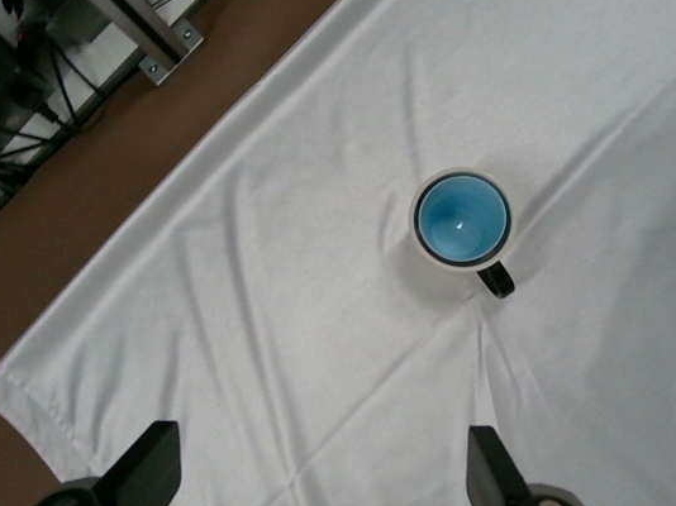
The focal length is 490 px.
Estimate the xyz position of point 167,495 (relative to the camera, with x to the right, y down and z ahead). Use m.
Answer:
(-0.050, 0.071, 0.143)

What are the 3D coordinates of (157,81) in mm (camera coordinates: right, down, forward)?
(-215, -205, 596)

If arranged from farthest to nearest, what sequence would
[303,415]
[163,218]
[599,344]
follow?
[163,218] > [303,415] > [599,344]

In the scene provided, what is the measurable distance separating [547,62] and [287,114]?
11.33 inches

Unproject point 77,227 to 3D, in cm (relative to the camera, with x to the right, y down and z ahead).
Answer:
(-31.3, -3.1, 60.0)

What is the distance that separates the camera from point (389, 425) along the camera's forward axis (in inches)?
19.82

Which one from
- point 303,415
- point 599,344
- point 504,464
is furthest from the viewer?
point 303,415

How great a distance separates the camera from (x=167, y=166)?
1.919 ft

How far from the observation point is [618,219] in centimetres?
48.3

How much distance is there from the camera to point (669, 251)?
1.545ft

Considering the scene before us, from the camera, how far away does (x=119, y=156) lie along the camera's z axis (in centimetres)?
59.9

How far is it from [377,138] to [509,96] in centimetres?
14.7

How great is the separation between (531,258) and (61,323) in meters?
0.54

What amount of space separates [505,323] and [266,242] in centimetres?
27.1

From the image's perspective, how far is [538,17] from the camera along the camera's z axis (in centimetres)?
52.3

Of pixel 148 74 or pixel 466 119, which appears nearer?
pixel 466 119

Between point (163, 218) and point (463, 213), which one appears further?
point (163, 218)

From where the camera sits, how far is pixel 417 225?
43.5 cm

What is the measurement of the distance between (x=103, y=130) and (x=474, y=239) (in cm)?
45.9

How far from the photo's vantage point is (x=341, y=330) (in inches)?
20.65

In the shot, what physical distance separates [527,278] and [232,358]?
327mm

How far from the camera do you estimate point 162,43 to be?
0.56 m

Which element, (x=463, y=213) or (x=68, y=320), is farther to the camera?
(x=68, y=320)
